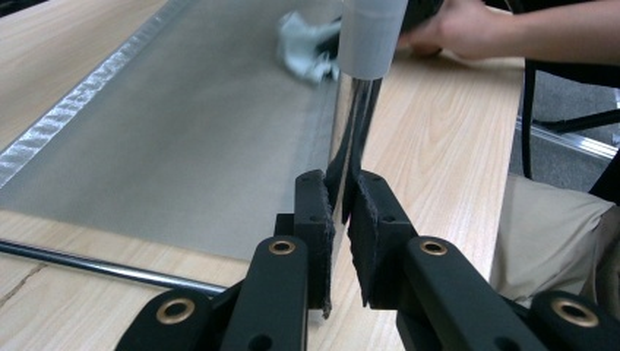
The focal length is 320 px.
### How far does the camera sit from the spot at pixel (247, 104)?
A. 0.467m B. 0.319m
B

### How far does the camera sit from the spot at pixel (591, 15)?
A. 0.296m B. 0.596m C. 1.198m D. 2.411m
A

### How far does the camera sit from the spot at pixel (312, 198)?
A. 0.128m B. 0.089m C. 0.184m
B

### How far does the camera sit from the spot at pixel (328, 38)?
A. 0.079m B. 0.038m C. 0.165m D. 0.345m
D

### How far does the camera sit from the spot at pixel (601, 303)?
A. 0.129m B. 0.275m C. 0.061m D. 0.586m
B

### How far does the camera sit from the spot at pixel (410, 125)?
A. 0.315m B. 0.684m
A

